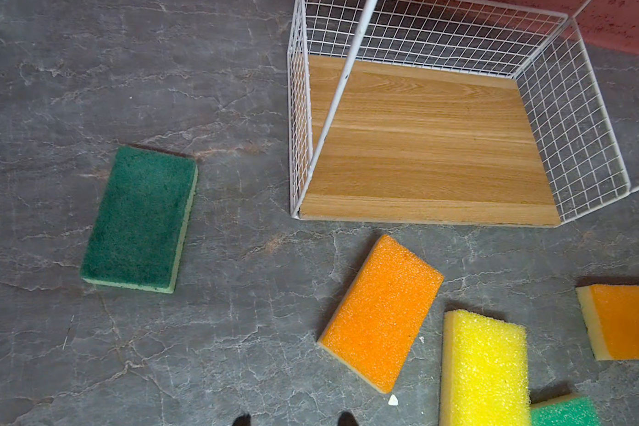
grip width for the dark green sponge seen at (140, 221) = 0.07 m.
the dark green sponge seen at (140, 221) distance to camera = 0.26 m.
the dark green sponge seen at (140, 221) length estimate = 0.12 m.
